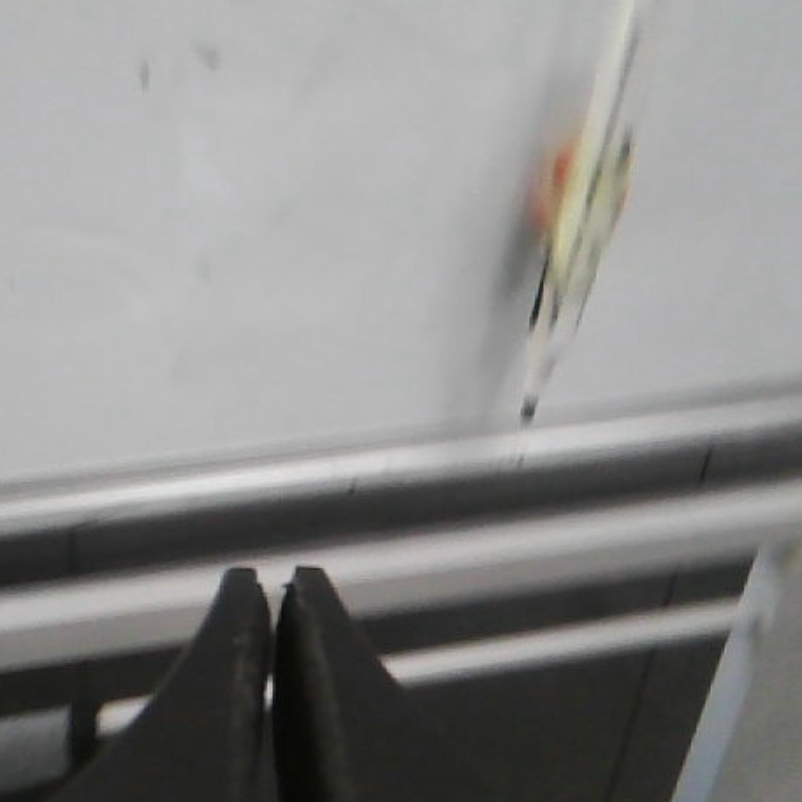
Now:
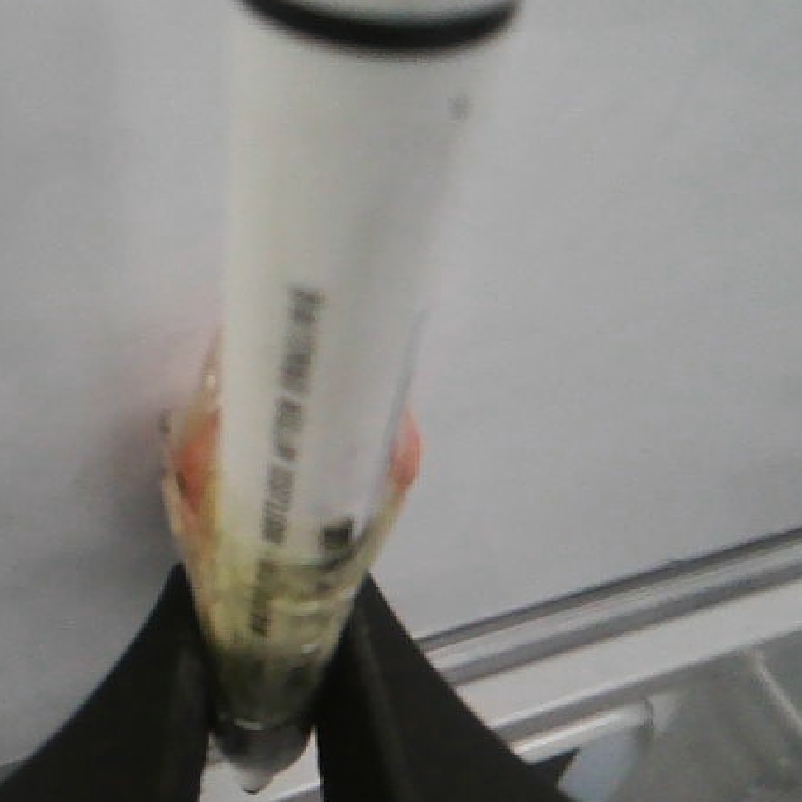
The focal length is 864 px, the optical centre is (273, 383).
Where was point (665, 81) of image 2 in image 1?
[763, 63]
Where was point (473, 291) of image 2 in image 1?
[689, 150]
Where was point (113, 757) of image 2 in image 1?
on the gripper
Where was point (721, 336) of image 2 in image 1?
[798, 211]
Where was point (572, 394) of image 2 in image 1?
[728, 230]
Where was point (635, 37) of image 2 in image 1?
[752, 42]
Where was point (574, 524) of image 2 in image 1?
[727, 341]
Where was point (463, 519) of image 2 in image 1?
[671, 312]
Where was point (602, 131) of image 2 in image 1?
[741, 80]
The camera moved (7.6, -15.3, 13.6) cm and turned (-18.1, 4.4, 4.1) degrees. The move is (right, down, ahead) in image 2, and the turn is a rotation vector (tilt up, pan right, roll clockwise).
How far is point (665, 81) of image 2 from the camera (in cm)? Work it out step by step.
Same point in image 1: (763, 63)
Lens distortion: small
Corrected for the turn = (763, 63) rotated by (18.1, -4.4, -4.1) degrees = (727, -319)
Shift in y = -319 - 81 = -400 px
Pixels from centre = -319 - 383 = -702 px
Depth = (focal length × move down - pixels from centre × move ahead) / shift = (864 × (-15.3) - (-702) × 13.6) / (-400) = (-13219.2 - (-9547.2)) / (-400) = -3672 / (-400) = 9.2 cm
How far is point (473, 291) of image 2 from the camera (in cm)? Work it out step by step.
Same point in image 1: (689, 150)
Lens distortion: small
Corrected for the turn = (689, 150) rotated by (18.1, -4.4, -4.1) degrees = (637, -199)
Shift in y = -199 - 291 = -490 px
Pixels from centre = -199 - 383 = -582 px
Depth = (focal length × move down - pixels from centre × move ahead) / shift = (864 × (-15.3) - (-582) × 13.6) / (-490) = (-13219.2 - (-7915.2)) / (-490) = -5304 / (-490) = 10.8 cm
